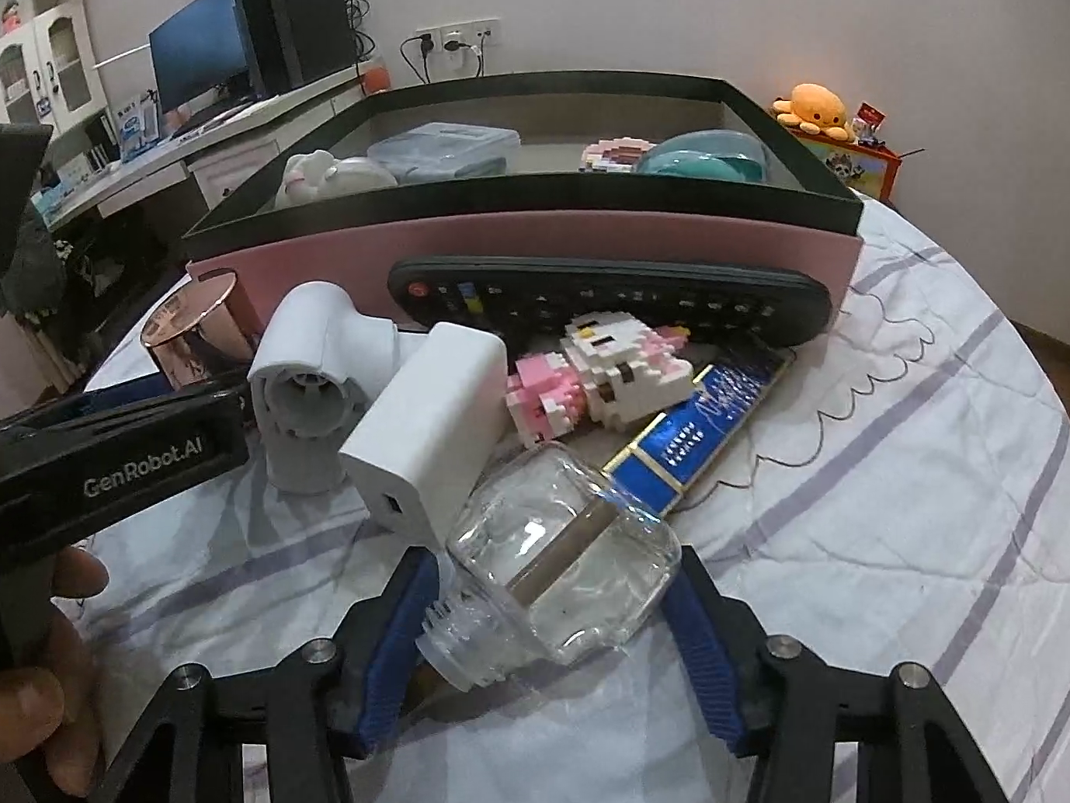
Horizontal direction for moving the rose-gold jar to the black remote? (left/right)
[A] left [B] right
[B] right
Compared with the rose-gold jar, is the white charger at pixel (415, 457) on the right or the left in the picture?
[A] right [B] left
[A] right
Looking at the frame, which way is the white charger from the black remote, up or down?
[A] down [B] up
[A] down
which way does the white charger move in the image to get to the rose-gold jar, up or down?
[A] up [B] down
[A] up
